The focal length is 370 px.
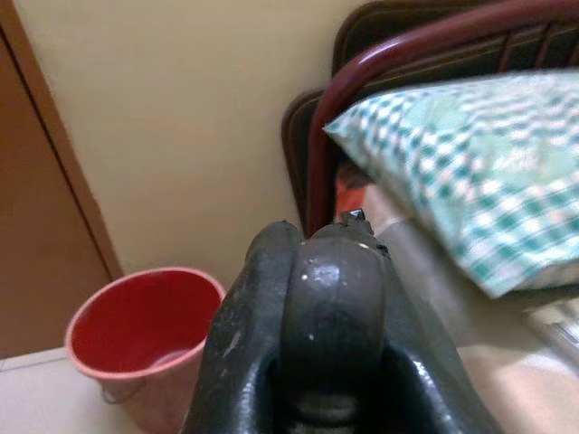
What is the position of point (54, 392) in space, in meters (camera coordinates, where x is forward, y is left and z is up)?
(0.885, 0.567, -0.434)

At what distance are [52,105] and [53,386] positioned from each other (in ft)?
2.219

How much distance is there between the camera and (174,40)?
0.653m

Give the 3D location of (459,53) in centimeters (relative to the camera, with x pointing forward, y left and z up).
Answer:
(65.7, -30.4, 28.6)

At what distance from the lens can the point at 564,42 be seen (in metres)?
0.685

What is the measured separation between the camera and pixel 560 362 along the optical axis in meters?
0.329

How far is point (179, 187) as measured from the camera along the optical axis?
0.807 metres

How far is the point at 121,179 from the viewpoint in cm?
77.5

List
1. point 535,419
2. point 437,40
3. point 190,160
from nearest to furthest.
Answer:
point 535,419, point 437,40, point 190,160

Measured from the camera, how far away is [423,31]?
0.619 meters

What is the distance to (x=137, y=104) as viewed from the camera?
0.700m

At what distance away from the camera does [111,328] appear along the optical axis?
813 mm

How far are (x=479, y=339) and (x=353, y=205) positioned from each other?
301 mm

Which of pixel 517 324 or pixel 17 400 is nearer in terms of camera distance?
pixel 517 324

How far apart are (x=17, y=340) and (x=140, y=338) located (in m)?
0.361

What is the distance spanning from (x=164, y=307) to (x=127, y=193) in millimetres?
289

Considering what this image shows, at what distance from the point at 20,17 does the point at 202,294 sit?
0.605 meters

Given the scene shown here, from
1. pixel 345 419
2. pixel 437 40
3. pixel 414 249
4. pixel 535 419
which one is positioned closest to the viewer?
pixel 345 419

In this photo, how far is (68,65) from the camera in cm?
64.6

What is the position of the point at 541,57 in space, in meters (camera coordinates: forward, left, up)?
(0.688, -0.471, 0.292)

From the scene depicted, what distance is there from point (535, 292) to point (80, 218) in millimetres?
838

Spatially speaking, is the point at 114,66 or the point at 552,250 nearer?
the point at 552,250
